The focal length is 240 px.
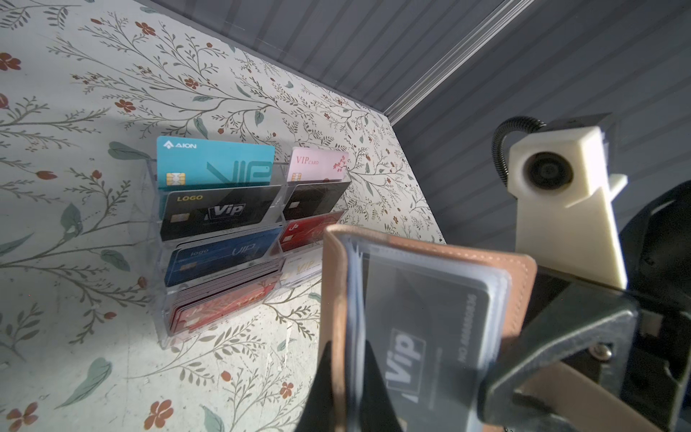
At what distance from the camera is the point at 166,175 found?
16.0 cm

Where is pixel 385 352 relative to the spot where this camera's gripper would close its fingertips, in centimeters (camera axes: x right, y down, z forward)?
(1.7, 0.0, 0.2)

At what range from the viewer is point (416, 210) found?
63.4 centimetres

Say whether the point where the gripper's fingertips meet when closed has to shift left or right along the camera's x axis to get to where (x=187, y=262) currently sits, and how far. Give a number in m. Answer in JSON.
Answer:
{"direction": "left", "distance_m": 0.116}

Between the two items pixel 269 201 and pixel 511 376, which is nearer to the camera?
pixel 511 376

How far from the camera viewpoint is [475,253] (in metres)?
0.09

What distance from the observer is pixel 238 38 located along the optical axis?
1.448 ft

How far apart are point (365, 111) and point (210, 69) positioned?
16.19 inches

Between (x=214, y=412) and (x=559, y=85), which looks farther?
(x=559, y=85)

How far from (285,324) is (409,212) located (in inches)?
16.39

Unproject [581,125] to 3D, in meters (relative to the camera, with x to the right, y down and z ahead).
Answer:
(0.116, -0.042, 0.119)

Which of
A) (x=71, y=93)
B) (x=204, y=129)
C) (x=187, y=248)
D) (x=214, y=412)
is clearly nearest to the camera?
(x=187, y=248)

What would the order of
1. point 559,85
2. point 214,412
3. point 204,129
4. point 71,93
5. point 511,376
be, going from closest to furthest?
point 511,376, point 214,412, point 71,93, point 204,129, point 559,85

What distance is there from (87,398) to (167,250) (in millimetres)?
105

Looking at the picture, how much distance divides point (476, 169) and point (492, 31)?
32.5cm

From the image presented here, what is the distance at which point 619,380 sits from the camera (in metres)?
0.10

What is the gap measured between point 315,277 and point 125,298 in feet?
0.61

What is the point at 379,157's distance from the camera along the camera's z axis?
613 mm

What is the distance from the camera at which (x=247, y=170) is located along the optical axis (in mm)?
203

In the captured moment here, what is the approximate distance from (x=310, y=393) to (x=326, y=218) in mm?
222

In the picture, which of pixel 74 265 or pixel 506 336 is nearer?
pixel 506 336

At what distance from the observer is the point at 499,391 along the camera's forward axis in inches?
3.47

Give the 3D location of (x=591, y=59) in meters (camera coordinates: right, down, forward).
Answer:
(0.522, -0.312, 0.515)

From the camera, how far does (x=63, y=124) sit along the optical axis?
20.9 cm

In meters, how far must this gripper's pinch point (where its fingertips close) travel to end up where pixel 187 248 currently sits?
0.13

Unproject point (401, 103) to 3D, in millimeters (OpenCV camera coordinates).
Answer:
(178, -337, 776)

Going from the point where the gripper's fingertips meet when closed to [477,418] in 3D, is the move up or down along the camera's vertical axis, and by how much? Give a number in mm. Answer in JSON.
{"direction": "down", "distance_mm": 21}
